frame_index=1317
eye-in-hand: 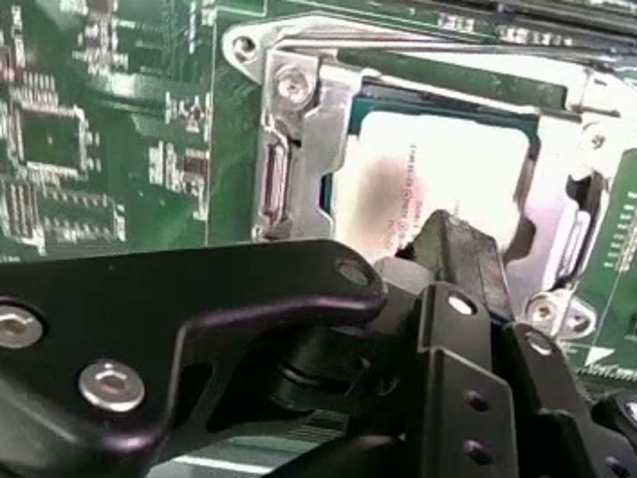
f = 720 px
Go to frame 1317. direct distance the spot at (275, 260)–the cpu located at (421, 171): 6.5 cm.
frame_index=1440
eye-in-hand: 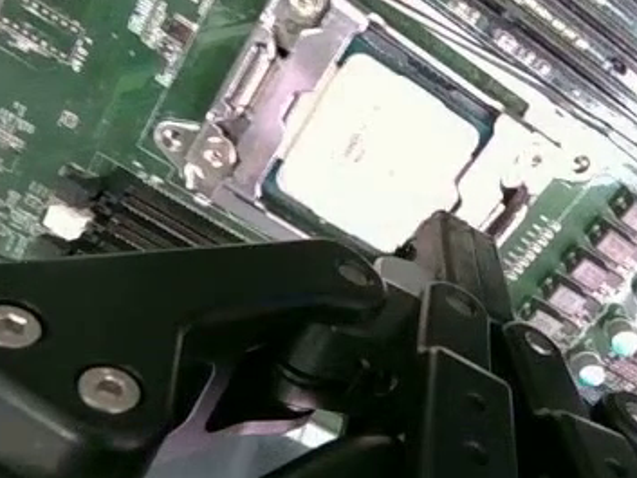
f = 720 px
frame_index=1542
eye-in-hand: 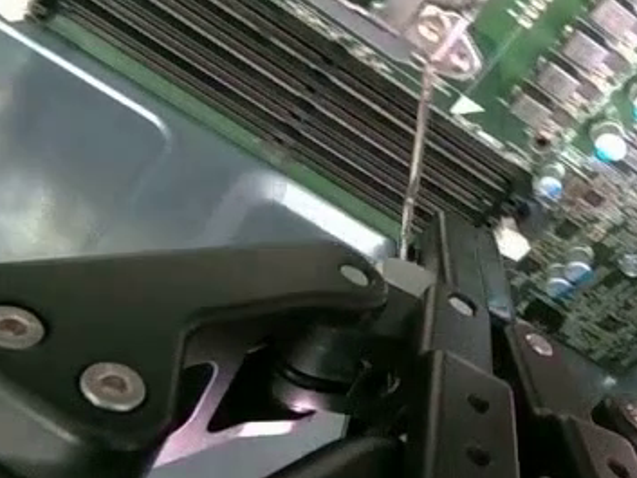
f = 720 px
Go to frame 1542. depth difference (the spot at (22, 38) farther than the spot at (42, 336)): 13.9 cm.
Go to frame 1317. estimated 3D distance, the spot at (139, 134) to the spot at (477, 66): 8.2 cm.
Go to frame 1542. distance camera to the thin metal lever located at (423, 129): 20.4 cm.
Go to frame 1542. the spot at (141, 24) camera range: 21.0 cm.
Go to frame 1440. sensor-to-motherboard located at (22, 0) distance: 19.2 cm.
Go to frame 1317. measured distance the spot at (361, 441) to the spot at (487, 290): 6.0 cm.
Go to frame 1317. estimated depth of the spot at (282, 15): 16.3 cm.
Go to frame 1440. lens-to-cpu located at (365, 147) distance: 18.7 cm.
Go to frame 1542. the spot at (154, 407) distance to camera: 7.5 cm.
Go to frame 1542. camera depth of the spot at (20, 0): 20.0 cm.
